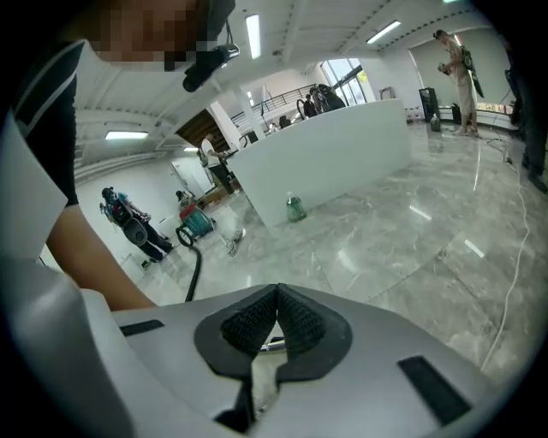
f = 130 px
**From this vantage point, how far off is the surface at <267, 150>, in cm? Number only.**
69.0

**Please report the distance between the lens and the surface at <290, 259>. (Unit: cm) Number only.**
63.1

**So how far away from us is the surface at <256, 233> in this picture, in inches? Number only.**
39.5

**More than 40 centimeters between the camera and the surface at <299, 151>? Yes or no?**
yes

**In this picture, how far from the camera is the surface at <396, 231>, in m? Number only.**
0.452

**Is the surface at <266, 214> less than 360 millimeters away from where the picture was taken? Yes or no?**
no

